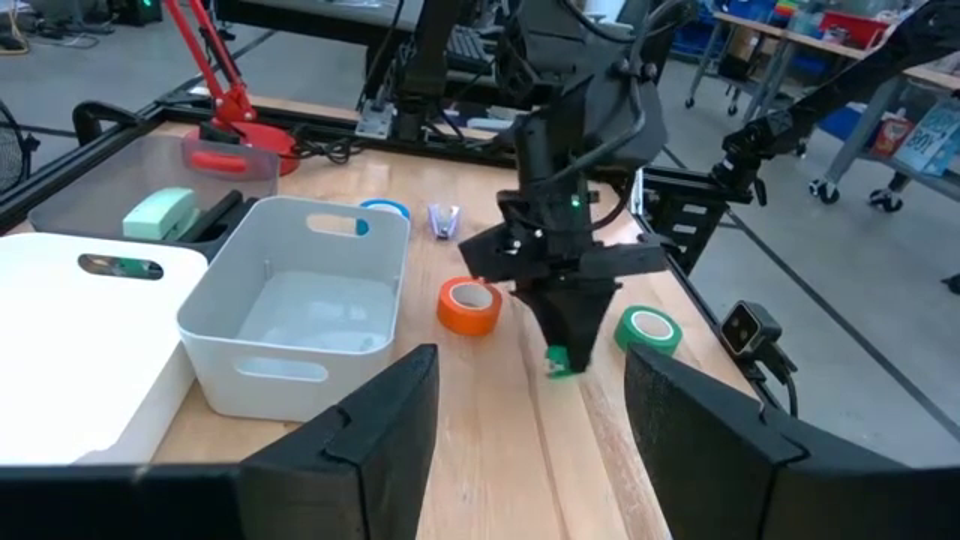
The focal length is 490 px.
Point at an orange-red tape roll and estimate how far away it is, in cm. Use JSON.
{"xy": [471, 300], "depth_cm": 48.0}
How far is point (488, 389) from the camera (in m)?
0.41
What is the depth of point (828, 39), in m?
3.58
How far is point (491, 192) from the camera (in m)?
0.73
